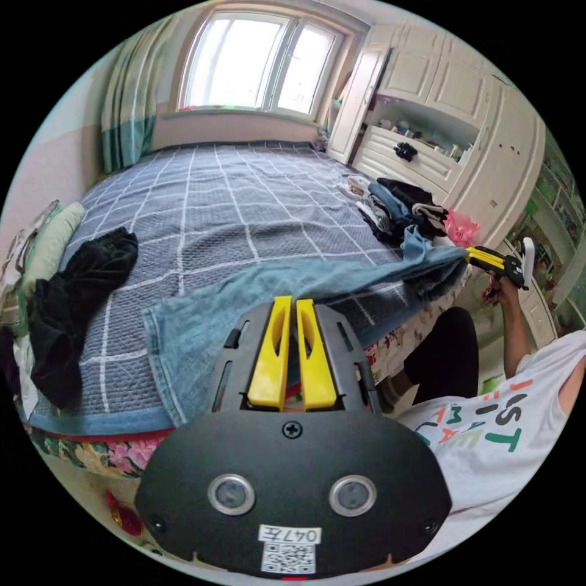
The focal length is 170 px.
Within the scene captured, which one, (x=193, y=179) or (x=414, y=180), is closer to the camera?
(x=193, y=179)

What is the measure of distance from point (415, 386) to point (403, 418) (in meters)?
0.28

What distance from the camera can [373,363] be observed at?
0.33m

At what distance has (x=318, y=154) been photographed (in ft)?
4.95

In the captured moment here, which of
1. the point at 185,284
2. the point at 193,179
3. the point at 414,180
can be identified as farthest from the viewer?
the point at 414,180

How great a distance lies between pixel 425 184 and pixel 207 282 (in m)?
1.56

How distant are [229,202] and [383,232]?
25.22 inches

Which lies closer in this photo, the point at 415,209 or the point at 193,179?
the point at 415,209

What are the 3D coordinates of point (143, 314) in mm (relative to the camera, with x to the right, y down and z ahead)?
(-290, 33, 249)

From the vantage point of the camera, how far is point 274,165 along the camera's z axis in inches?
39.74

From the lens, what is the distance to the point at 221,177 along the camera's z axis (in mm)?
692

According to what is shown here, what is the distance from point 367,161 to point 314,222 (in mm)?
1337

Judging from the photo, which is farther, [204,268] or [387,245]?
[387,245]

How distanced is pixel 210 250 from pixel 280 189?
0.56 meters

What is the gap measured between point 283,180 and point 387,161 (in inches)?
40.86

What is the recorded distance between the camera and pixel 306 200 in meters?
0.73

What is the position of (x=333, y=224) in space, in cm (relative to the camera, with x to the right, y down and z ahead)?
(15.5, -28.8, 64.3)

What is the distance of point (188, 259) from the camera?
0.35m

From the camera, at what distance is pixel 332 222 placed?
65.5cm

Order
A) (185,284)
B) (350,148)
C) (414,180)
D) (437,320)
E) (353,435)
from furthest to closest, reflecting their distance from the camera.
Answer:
(350,148)
(414,180)
(437,320)
(185,284)
(353,435)

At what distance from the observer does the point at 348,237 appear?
2.019 ft

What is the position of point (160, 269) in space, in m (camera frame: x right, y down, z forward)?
(-0.307, -0.063, 0.319)

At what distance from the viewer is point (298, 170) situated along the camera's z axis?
3.411ft
